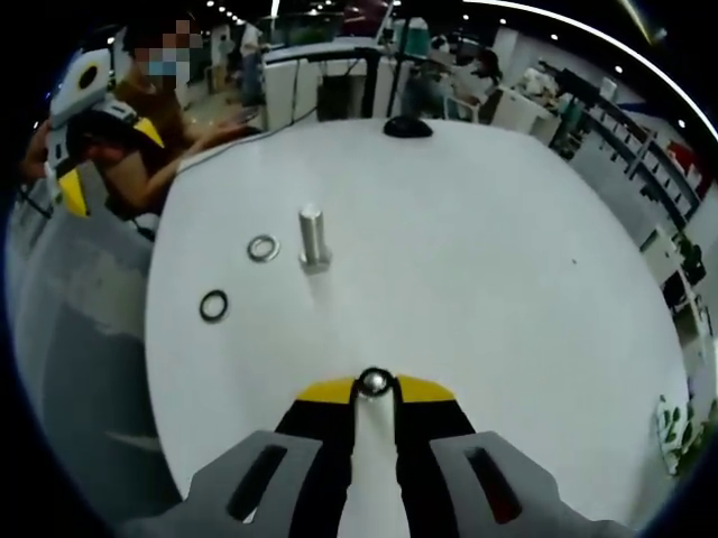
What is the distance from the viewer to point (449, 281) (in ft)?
0.785

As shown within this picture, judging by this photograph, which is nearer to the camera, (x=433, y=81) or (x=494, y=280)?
(x=494, y=280)

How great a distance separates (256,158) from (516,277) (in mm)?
434

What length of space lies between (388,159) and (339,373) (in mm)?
333

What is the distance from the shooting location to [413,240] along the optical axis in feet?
0.872

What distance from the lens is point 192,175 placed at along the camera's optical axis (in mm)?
313

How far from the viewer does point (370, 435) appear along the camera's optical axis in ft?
0.503

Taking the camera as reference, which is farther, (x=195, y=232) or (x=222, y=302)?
(x=195, y=232)

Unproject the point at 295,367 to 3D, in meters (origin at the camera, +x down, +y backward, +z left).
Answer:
(0.076, -0.178, 0.058)

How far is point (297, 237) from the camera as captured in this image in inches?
9.94

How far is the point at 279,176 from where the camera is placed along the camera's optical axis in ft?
1.030

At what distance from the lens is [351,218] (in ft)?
0.907

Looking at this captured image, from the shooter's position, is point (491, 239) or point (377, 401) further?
point (491, 239)

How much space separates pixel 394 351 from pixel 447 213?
20.0cm

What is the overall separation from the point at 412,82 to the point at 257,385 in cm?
217.3

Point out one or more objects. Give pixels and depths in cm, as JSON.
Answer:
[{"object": "small bolt", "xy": [374, 382], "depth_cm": 12.1}, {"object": "large bolt", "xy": [313, 238], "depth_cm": 19.6}]

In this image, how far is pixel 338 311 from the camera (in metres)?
0.210

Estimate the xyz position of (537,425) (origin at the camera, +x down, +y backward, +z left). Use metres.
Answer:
(0.152, -0.155, -0.171)
